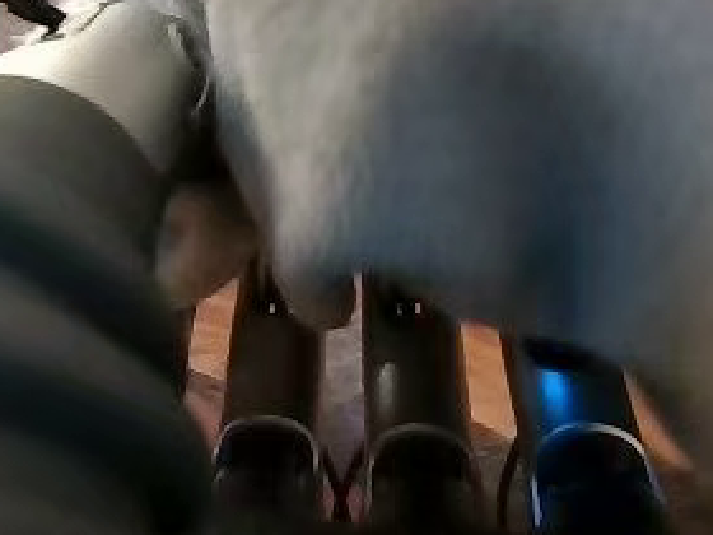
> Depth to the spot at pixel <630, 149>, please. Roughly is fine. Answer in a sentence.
From where the picture was taken, the spot at pixel <630, 149> is about 0.07m away.
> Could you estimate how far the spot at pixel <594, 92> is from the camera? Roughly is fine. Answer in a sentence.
Looking through the camera, the spot at pixel <594, 92> is about 0.07m away.
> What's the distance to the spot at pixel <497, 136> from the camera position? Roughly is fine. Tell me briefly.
The depth of the spot at pixel <497, 136> is 0.07m.
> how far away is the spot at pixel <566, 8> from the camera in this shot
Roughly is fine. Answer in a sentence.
Seen from the camera, the spot at pixel <566, 8> lies at a depth of 0.06m.
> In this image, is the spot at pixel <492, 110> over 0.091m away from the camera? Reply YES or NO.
NO
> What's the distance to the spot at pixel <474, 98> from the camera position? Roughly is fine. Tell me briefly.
The depth at the spot at pixel <474, 98> is 0.07m.
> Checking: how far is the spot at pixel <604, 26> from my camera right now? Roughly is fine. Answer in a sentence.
Relative to the camera, the spot at pixel <604, 26> sits at a depth of 0.06m.
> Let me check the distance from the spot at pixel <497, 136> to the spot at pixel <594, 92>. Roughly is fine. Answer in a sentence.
As the crow flies, the spot at pixel <497, 136> to the spot at pixel <594, 92> is 0.01m.
